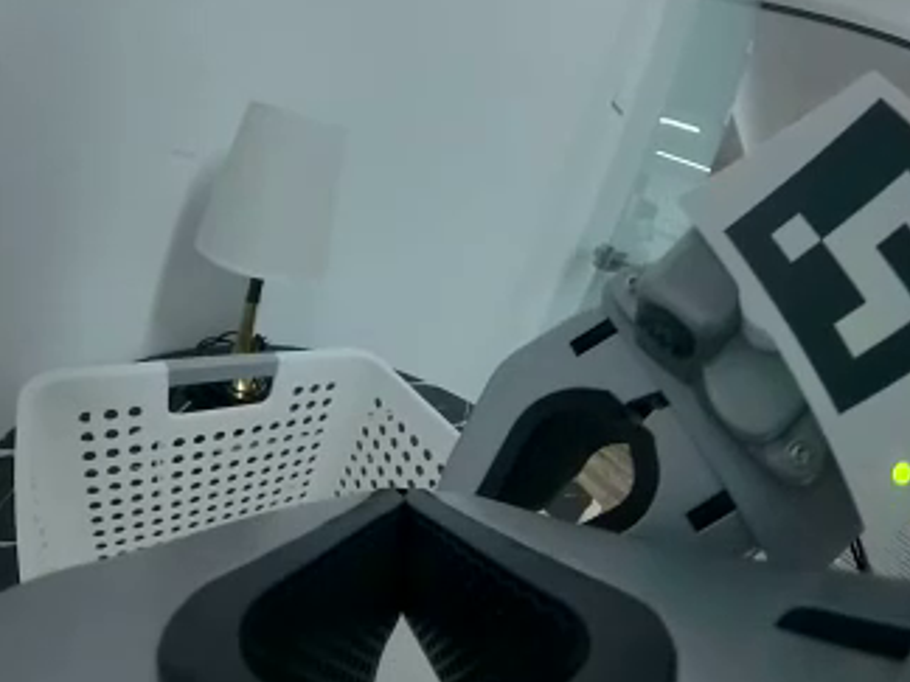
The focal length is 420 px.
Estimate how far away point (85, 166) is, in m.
0.430
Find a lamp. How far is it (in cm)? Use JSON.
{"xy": [268, 220], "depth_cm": 42.7}
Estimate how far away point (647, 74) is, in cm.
106.3
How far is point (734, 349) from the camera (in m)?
0.092
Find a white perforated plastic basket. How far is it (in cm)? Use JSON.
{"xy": [119, 475], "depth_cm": 24.3}
